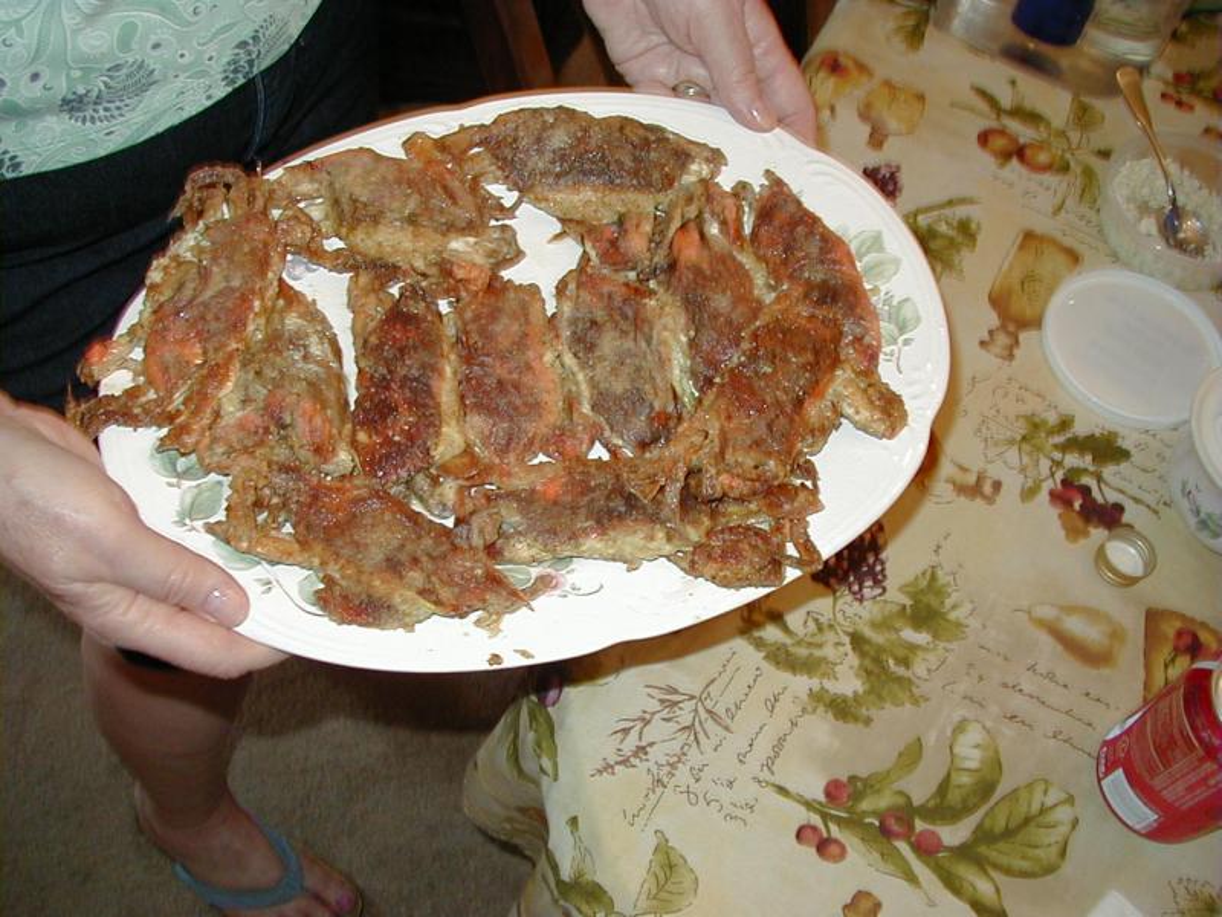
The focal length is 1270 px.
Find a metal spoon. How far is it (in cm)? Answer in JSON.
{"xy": [1173, 216], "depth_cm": 81.1}
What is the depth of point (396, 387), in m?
0.69
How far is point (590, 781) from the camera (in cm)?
64.9
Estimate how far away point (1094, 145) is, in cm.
85.4
